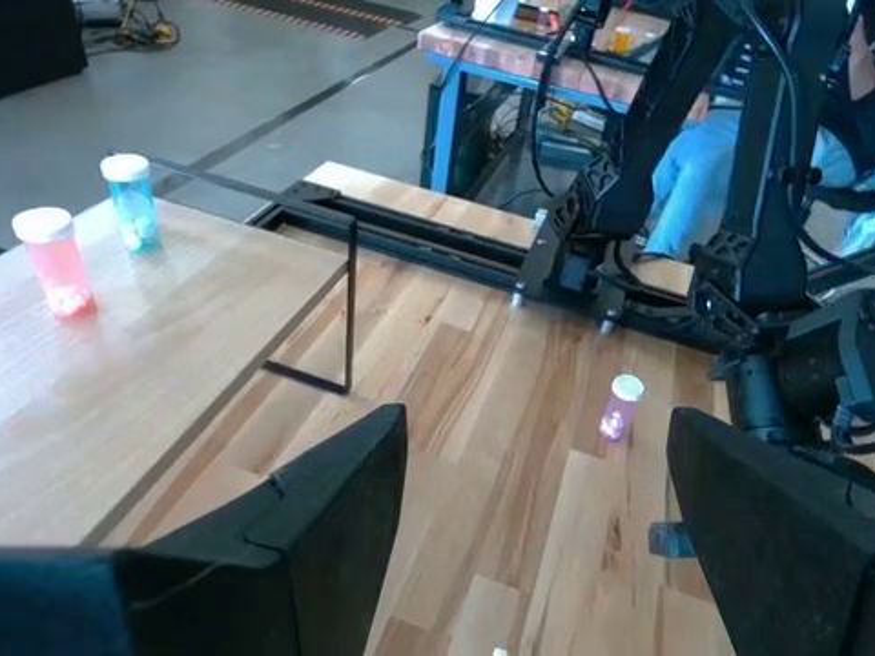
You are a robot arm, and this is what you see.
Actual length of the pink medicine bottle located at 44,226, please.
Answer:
0.068 m
